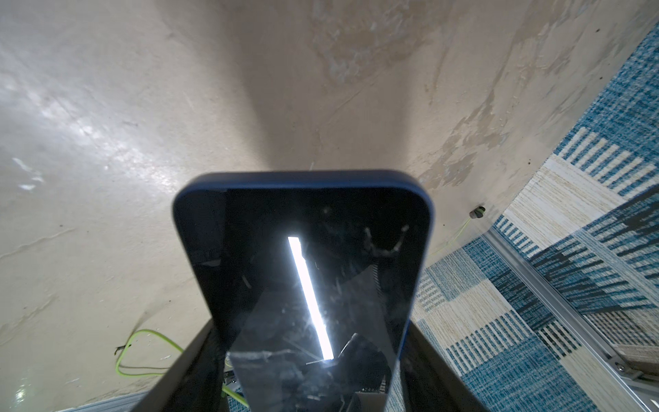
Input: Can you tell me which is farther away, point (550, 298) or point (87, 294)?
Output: Point (550, 298), by depth.
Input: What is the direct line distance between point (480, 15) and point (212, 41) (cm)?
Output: The distance is about 13.1cm.
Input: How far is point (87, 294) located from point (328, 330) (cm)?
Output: The distance is about 15.2cm.
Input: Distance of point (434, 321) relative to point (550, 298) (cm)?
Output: Estimated: 28.0cm.
